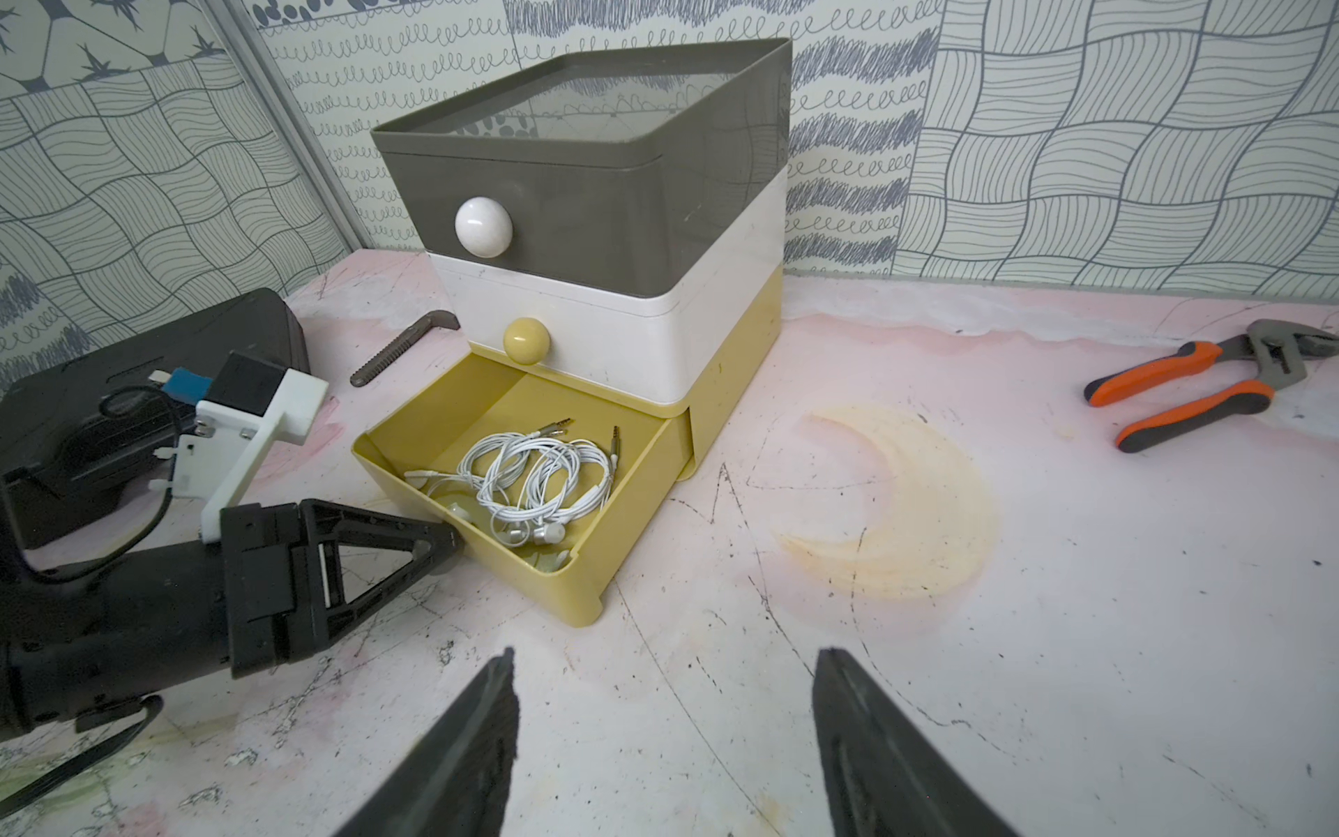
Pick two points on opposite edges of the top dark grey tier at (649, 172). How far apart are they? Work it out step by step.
True size: about 25.3 cm
Edges: (400, 191), (785, 162)
Size in the image = sqrt((785 - 400)^2 + (191 - 162)^2) = 386 px
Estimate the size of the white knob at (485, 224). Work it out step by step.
True size: about 2.8 cm
Edges: (464, 246), (503, 208)
Size in the image = sqrt((503 - 464)^2 + (246 - 208)^2) = 54 px
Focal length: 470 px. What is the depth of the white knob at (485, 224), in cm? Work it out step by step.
Distance from the camera = focal length * true size / size in the image = 470 * 2.8 / 54 = 24.4 cm
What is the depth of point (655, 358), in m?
0.27
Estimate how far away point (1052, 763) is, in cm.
20.9
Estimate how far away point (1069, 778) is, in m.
0.20
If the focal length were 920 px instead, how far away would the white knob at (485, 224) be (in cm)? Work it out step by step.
Distance from the camera = focal length * true size / size in the image = 920 * 2.8 / 54 = 47.7 cm
